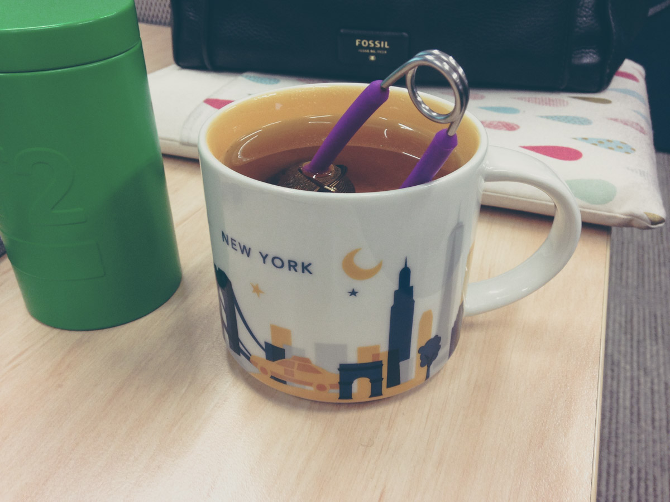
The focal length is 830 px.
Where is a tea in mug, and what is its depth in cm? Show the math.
Pixel: (359, 156)
Edge pixels: (228, 150), (459, 156)
Apparent size = sqrt((459 - 228)^2 + (156 - 150)^2) = 231 px
True size ≈ 8.6 cm
Depth = focal length * true size / apparent size = 830 * 8.6 / 231 = 30.9 cm
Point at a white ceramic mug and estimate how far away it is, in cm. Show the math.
Pixel: (356, 252)
Edge pixels: (211, 247), (570, 255)
Apparent size = sqrt((570 - 211)^2 + (255 - 247)^2) = 359 px
True size ≈ 11.6 cm
Depth = focal length * true size / apparent size = 830 * 11.6 / 359 = 26.8 cm
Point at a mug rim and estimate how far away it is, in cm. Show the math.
Pixel: (310, 194)
Edge pixels: (197, 146), (483, 154)
Apparent size = sqrt((483 - 197)^2 + (154 - 146)^2) = 286 px
True size ≈ 8.8 cm
Depth = focal length * true size / apparent size = 830 * 8.8 / 286 = 25.5 cm
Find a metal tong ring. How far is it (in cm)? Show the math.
Pixel: (448, 74)
Edge pixels: (408, 60), (464, 114)
Apparent size = sqrt((464 - 408)^2 + (114 - 60)^2) = 78 px
True size ≈ 2.2 cm
Depth = focal length * true size / apparent size = 830 * 2.2 / 78 = 23.4 cm
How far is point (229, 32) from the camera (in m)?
0.54
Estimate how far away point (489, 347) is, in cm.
32.1
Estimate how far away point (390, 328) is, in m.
0.27
